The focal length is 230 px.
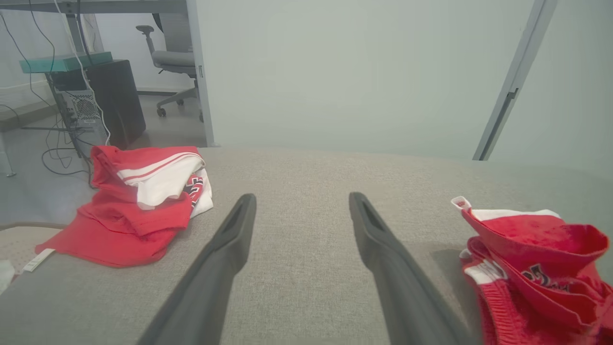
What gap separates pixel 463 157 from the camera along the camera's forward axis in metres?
0.877

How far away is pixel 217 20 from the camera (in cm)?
68.3

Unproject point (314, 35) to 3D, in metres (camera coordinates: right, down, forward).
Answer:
(0.022, -0.443, 0.694)

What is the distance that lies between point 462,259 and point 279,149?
40.2 centimetres

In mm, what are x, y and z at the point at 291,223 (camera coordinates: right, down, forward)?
(-21, 51, 308)

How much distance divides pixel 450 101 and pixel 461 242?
662 millimetres

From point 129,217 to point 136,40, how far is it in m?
3.107

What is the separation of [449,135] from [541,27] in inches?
15.52

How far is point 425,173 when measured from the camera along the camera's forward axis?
1.473 ft

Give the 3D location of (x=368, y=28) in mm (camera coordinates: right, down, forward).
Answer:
(179, -455, 681)

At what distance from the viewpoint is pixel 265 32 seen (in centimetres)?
69.5

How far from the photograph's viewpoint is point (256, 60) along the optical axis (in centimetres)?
73.5

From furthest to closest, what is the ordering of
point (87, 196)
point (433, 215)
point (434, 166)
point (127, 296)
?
point (87, 196) → point (434, 166) → point (433, 215) → point (127, 296)

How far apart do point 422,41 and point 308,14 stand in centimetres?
34.7

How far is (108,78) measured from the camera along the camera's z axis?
4.018 ft

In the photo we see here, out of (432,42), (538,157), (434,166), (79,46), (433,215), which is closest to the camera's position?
(433,215)

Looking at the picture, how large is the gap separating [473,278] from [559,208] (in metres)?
0.306

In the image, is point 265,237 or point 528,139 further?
point 528,139

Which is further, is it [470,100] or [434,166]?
[470,100]

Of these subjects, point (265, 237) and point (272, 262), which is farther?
point (265, 237)

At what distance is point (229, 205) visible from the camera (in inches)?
13.17

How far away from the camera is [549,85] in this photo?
2.411ft

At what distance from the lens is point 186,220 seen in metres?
0.275
